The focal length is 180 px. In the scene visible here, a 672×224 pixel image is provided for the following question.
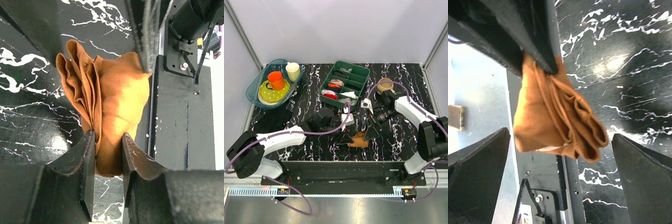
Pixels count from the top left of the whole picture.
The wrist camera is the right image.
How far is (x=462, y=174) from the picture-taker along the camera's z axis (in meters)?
0.080

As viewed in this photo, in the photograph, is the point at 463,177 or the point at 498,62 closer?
the point at 463,177

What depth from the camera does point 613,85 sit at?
0.821 feet

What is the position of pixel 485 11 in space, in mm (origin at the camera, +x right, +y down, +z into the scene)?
(-57, -76, 138)

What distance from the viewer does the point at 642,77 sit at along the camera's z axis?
8.88 inches

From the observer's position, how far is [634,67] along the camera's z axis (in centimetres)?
23.2

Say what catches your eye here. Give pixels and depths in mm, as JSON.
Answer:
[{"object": "underwear", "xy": [545, 119], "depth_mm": 142}]

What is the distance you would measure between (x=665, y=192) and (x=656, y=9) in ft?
0.724

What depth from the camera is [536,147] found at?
142 mm

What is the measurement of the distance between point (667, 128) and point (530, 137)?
0.529 feet

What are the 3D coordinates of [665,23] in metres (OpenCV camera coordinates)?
(0.121, -0.102, 0.208)

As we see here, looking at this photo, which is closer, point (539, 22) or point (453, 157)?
point (453, 157)

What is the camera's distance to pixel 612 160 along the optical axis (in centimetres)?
25.2

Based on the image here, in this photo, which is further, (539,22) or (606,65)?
(606,65)

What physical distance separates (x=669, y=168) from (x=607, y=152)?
0.186 m

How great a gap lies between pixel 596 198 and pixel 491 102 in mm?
337

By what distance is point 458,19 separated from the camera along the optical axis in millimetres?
115

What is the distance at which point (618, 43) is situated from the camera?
0.804 feet
